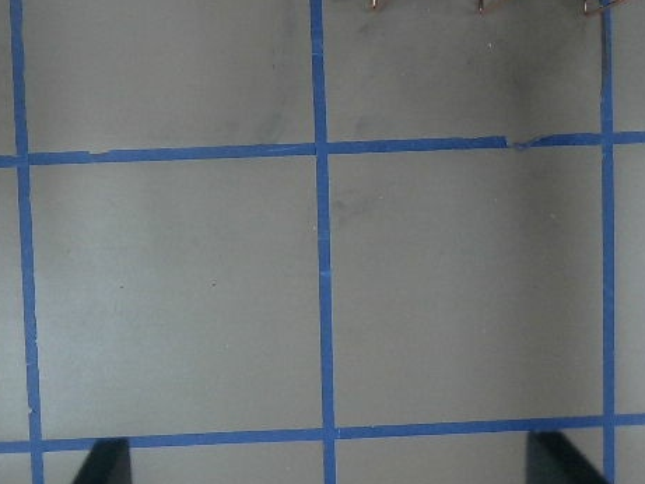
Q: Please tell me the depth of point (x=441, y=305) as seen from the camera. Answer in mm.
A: 553 millimeters
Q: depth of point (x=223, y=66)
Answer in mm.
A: 516 millimeters
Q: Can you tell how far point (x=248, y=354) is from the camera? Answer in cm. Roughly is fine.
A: 54 centimeters
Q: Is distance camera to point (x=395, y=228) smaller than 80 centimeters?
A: yes
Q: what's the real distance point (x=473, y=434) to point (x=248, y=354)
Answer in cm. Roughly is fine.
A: 20 centimeters
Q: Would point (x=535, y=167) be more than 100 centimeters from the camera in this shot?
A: no
